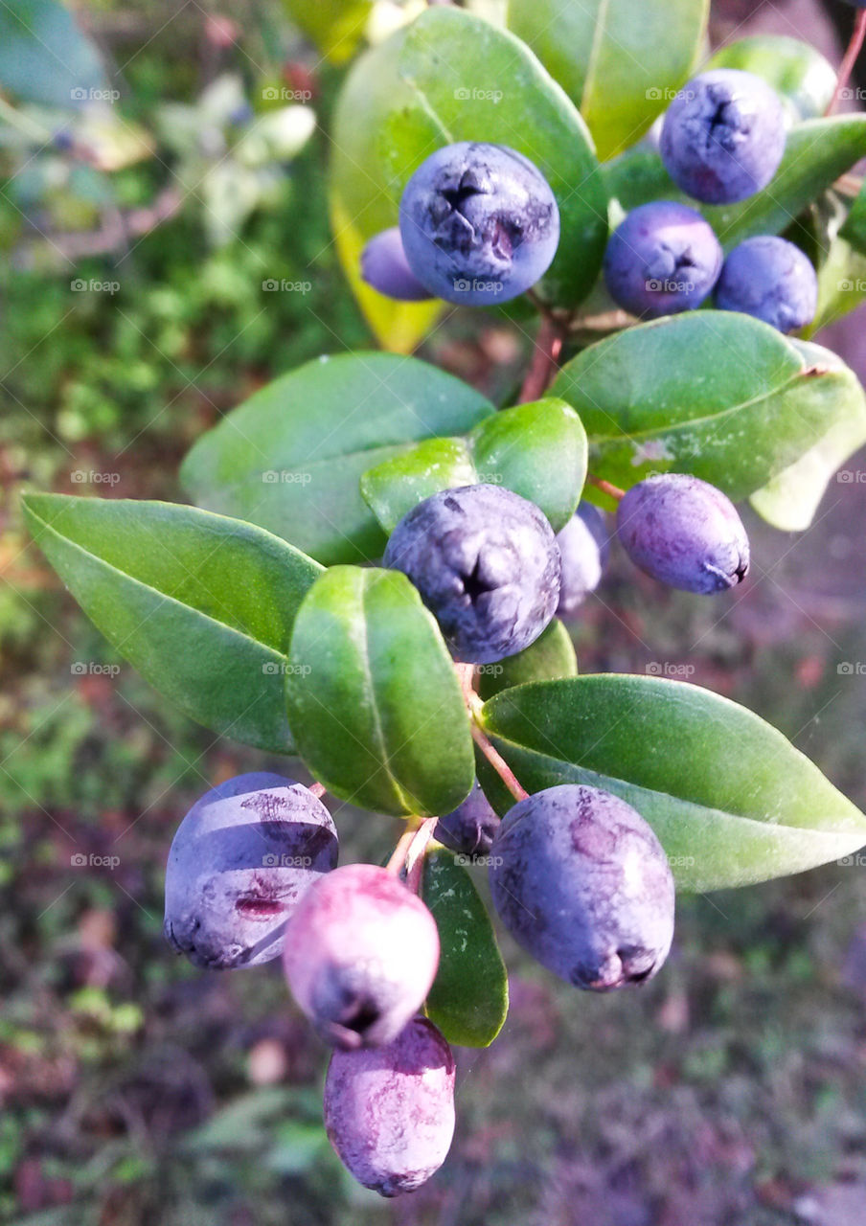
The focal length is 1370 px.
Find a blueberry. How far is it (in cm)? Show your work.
Pixel: (582, 887)
Opposite edges: (532, 796), (639, 982)
Apparent size = √((639 − 532)² + (982 − 796)²) = 215 px
Real size ≈ 1.1 cm
Distance = focal length × real size / apparent size = 1370 × 1.1 / 215 = 7.0 cm
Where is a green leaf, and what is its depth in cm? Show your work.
Pixel: (325, 446)
Opposite edges: (202, 506), (463, 383)
Apparent size = √((463 − 202)² + (506 − 383)²) = 289 px
Real size ≈ 2.0 cm
Distance = focal length × real size / apparent size = 1370 × 2.0 / 289 = 9.5 cm
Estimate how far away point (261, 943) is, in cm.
7.5
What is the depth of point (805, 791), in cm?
8.0
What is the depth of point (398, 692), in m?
0.070
